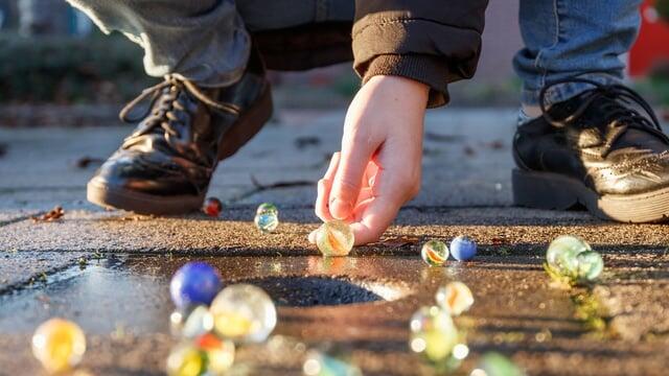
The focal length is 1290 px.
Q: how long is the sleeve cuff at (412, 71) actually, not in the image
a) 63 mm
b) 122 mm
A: a) 63 mm
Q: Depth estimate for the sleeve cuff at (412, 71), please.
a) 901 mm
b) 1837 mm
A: a) 901 mm
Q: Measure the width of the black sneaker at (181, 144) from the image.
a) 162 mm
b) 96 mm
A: b) 96 mm
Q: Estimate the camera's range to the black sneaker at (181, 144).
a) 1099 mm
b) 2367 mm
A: a) 1099 mm
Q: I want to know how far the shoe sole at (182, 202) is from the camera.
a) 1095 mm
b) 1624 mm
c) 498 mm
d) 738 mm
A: a) 1095 mm
